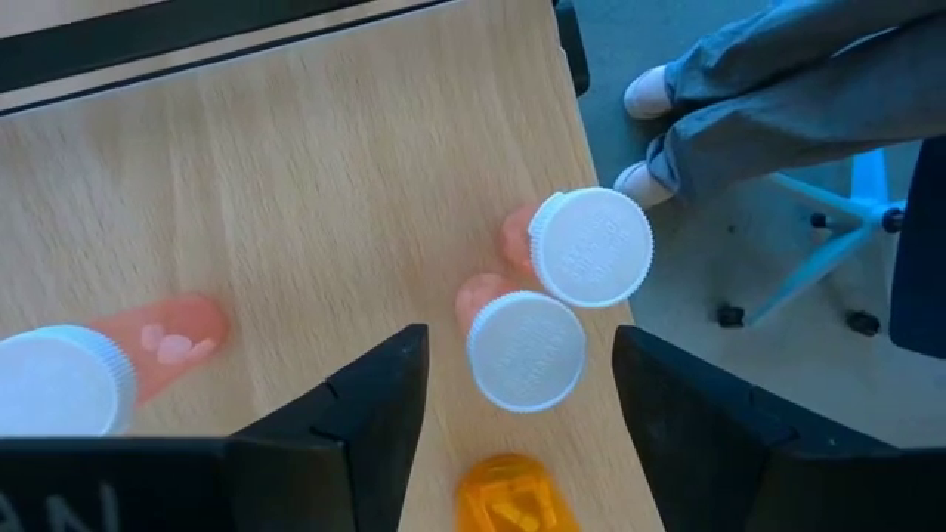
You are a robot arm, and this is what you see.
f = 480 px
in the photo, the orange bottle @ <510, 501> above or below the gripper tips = Below
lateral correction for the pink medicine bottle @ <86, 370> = Left
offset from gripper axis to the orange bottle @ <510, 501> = Right 1 mm and down 73 mm
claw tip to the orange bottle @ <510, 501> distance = 78 mm
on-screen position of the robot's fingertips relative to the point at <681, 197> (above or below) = Below
